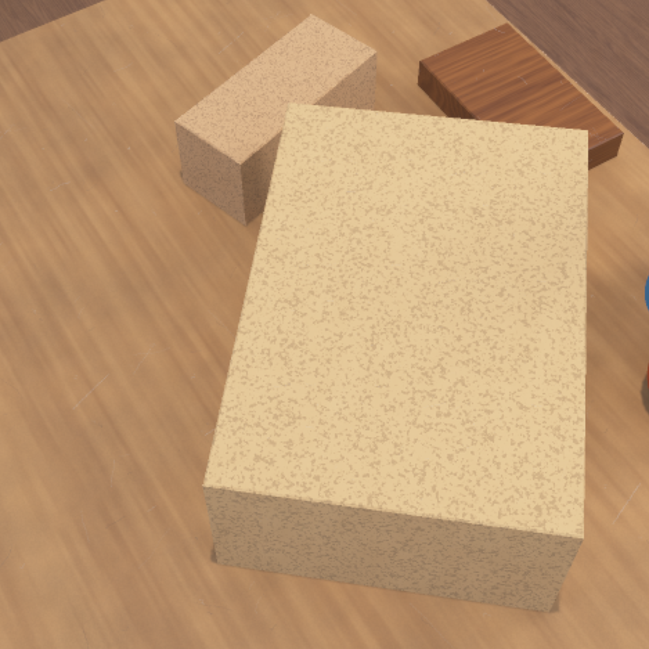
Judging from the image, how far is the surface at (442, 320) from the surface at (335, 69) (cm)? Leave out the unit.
18.4
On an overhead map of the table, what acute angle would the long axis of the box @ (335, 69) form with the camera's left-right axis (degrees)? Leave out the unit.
49
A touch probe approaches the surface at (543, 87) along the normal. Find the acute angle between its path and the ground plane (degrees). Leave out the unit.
90
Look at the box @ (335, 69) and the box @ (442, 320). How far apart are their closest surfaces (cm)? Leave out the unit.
0.9
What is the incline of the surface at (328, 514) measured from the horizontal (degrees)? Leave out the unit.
90
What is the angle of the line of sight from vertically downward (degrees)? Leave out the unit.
34
